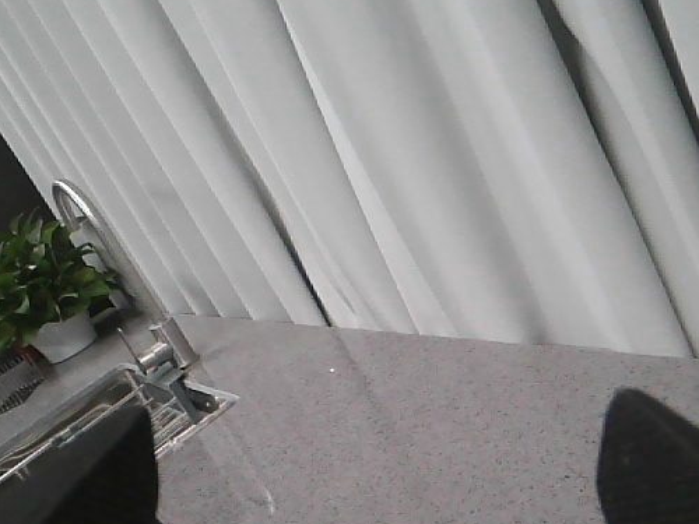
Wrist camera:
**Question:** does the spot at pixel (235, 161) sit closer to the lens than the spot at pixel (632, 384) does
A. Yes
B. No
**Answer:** B

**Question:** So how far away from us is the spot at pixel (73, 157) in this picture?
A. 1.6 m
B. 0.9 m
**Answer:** A

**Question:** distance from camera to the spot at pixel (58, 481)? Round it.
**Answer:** 0.1 m

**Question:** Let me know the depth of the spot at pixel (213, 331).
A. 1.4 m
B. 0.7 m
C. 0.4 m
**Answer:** A

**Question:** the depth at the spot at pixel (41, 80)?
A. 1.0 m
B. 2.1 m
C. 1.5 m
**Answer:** C

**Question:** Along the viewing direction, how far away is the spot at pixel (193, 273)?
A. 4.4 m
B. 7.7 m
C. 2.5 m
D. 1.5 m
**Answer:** D

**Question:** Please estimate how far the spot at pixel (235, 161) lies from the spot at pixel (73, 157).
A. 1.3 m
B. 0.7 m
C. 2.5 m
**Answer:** B

